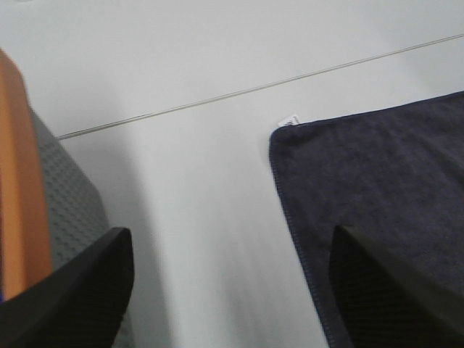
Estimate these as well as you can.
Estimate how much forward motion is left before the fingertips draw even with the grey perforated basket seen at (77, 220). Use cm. The grey perforated basket seen at (77, 220) is 14.0cm ahead.
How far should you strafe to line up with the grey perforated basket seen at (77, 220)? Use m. Roughly 0.115m left for the grey perforated basket seen at (77, 220).
